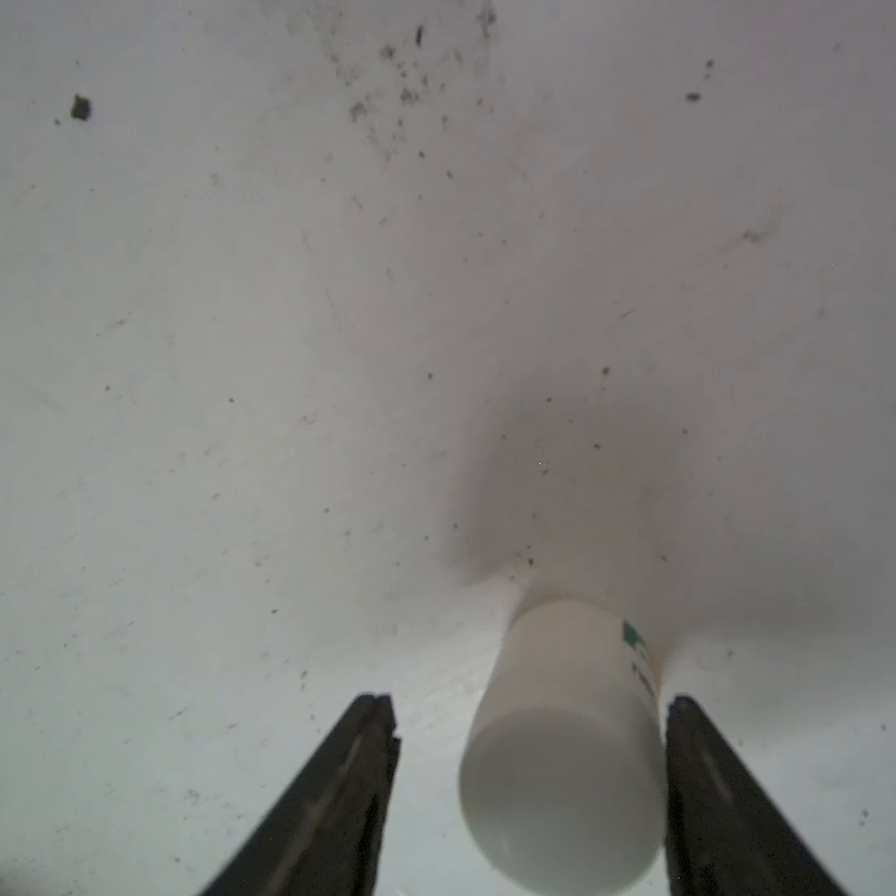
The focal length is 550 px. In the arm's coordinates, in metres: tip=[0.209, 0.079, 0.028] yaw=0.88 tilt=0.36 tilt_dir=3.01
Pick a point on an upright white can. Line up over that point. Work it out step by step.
Upright white can: at (562, 773)
Where the gripper would land: (516, 725)
Error right in the picture ≈ 0.009 m
Error up in the picture ≈ 0.003 m
Picture right, in the arm's axes = (cos(yaw), sin(yaw)) = (cos(0.88), sin(0.88)) = (0.637, 0.771)
Picture up, in the arm's axes = (-sin(yaw), cos(yaw)) = (-0.771, 0.637)
Move = error right × picture right + error up × picture up = 0.009 × (0.637, 0.771) + 0.003 × (-0.771, 0.637) = (0.003, 0.009) m
Goal = tip + move = (0.209, 0.079) + (0.003, 0.009) = (0.212, 0.088) m
Length of the move = √(0.003² + 0.009²) = 0.009 m
Already lined up (within 0.02 m)? 0.009 < 0.02, so yes
